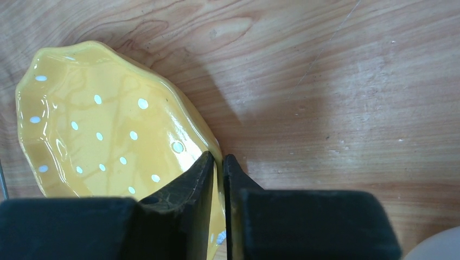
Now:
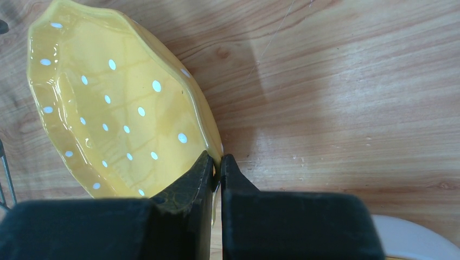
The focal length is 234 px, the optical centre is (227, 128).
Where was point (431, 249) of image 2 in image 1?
out of view
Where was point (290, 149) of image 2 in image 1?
[398, 126]
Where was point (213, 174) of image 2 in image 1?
on the gripper
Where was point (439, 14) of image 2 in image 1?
out of view
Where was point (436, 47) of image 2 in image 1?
out of view
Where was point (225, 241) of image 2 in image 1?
on the gripper
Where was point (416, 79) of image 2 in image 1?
out of view
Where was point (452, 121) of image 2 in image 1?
out of view
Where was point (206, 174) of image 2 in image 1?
on the gripper
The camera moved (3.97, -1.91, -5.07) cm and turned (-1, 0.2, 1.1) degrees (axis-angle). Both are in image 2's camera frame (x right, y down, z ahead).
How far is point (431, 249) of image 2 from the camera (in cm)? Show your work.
Same point in image 1: out of view, so can't triangulate
Estimated depth ≈ 13.0 cm
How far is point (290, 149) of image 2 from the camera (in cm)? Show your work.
Same point in image 1: (398, 126)
Lens distortion: small
Without the rotation = (398, 126) rotated by (1, -0.2, -1.1) degrees = (397, 119)
Shift in x = 397 − 290 = 107 px
Pixels from centre = 397 − 227 = 170 px
Depth = (focal length × move right − pixels from centre × move ahead) ÷ shift = (234 × 3.97 − 170 × (-5.07)) ÷ 107 = (928.98 − (-861.9)) ÷ 107 = 1790.88 ÷ 107 = 16.7 cm
